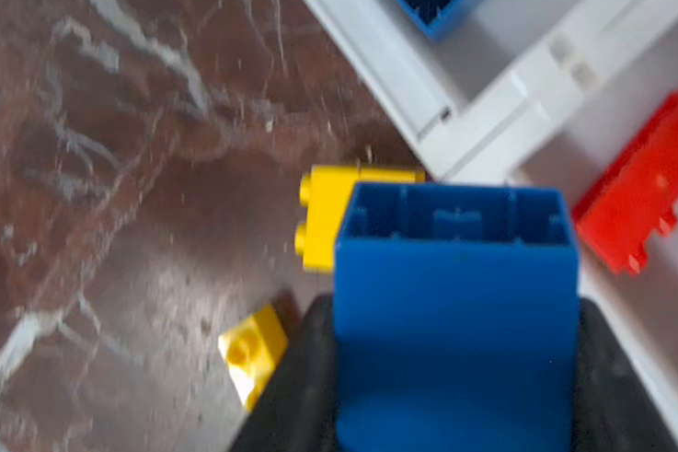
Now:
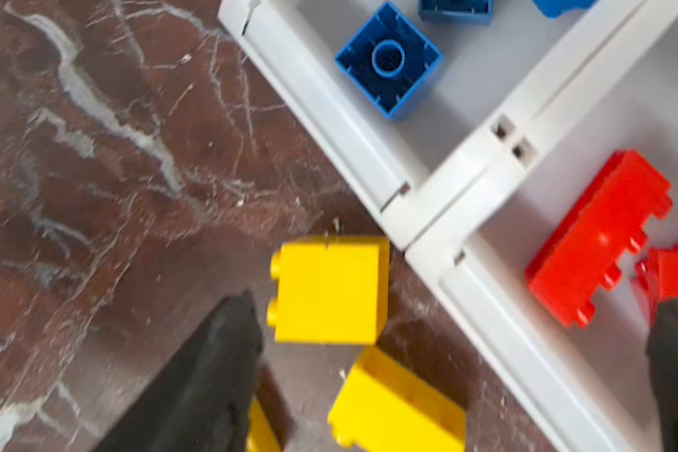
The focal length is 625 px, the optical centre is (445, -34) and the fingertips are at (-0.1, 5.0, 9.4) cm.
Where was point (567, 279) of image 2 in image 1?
[618, 222]
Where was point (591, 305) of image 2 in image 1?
[643, 251]
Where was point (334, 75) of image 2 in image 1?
out of view
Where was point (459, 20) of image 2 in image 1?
out of view
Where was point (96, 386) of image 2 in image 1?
[117, 302]
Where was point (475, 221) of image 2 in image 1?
[520, 153]
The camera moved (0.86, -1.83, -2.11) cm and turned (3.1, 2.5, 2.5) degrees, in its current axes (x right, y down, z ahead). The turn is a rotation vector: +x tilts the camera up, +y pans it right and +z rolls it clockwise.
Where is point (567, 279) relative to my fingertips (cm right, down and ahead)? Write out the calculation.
In image 1: (618, 222)
Lens distortion: small
With the camera's turn undone = (618, 222) rotated by (-3.1, -2.5, -2.5) degrees = (605, 252)
Disparity in x = 605 - 567 = 38 px
Pixels from centre = 605 - 445 = 160 px
Depth = (focal length * move right - pixels from centre * move ahead) / disparity = (625 * 0.86 - 160 * (-2.11)) / 38 = (537.5 - (-337.6)) / 38 = 875.1 / 38 = 23.0 cm
Right of the camera: about 4.5 cm
Down from the camera: about 10.8 cm
Offset = (right, down, depth) - fingertips = (4.5, 10.8, 23.0) - (-0.1, 5.0, 9.4) = (4.6, 5.8, 13.6) cm
Between the fingers? no
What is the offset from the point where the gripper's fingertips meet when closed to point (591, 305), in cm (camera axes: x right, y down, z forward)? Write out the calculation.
In image 1: (643, 251)
Lens distortion: small
With the camera's turn undone = (643, 251) rotated by (-3.1, -2.5, -2.5) degrees = (631, 280)
Disparity in x = 631 - 591 = 40 px
Pixels from centre = 631 - 445 = 186 px
Depth = (focal length * move right - pixels from centre * move ahead) / disparity = (625 * 0.86 - 186 * (-2.11)) / 40 = (537.5 - (-392.46)) / 40 = 929.96 / 40 = 23.2 cm
Right of the camera: about 5.4 cm
Down from the camera: about 11.8 cm
Offset = (right, down, depth) - fingertips = (5.4, 11.8, 23.2) - (-0.1, 5.0, 9.4) = (5.5, 6.8, 13.8) cm
Between the fingers? no
